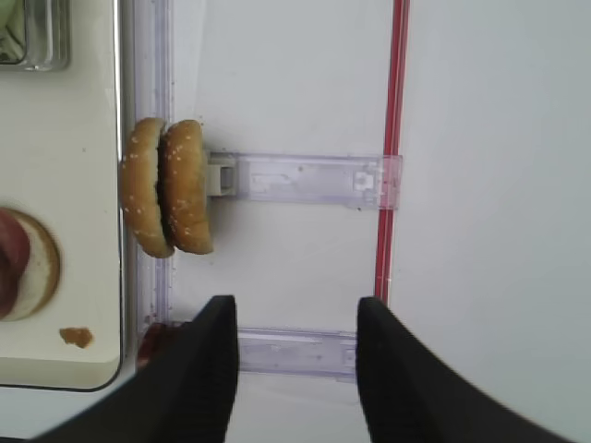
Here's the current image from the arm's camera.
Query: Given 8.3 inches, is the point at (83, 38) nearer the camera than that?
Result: no
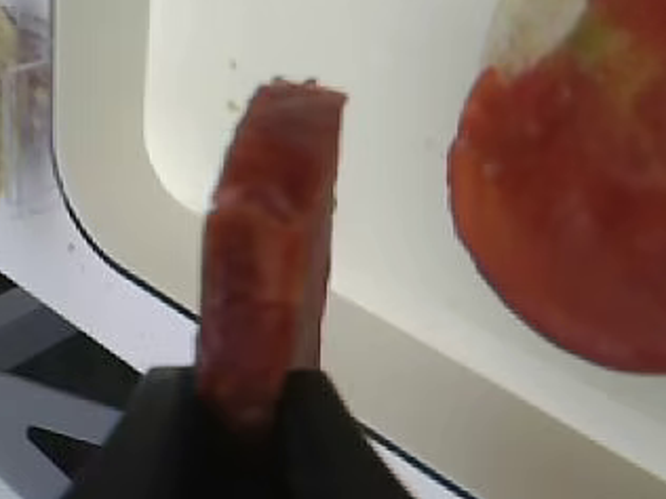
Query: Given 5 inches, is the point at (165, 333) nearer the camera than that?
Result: no
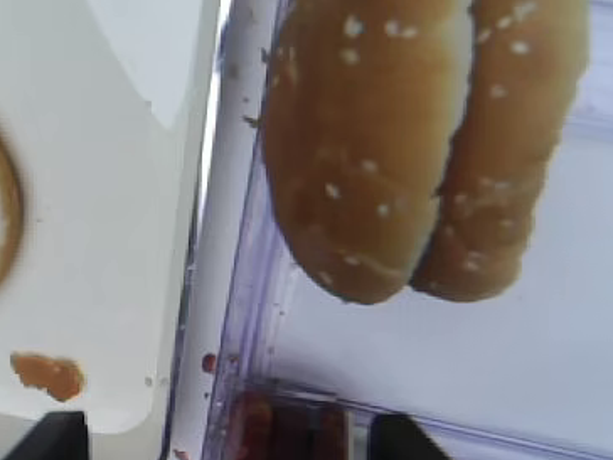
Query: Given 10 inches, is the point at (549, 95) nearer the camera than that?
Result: yes
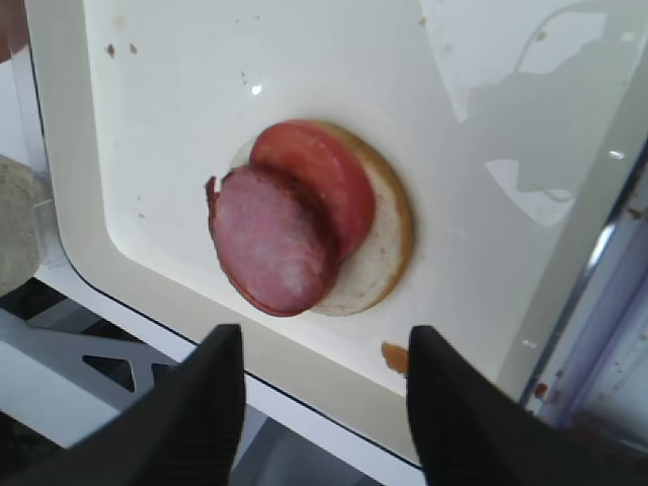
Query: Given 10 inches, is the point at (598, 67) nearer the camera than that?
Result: yes
